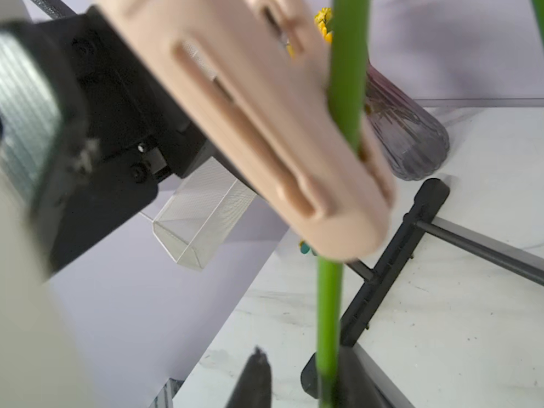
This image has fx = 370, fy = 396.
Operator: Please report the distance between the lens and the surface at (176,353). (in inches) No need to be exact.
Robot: Roughly 33 in from the viewpoint.
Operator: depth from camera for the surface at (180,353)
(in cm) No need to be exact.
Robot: Looks like 84 cm.
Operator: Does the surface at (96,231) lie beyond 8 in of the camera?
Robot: no
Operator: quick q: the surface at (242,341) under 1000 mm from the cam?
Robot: yes
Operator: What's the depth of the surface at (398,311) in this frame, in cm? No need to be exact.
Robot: That's 47 cm.
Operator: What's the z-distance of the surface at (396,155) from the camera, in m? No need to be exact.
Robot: About 0.54 m from the camera.
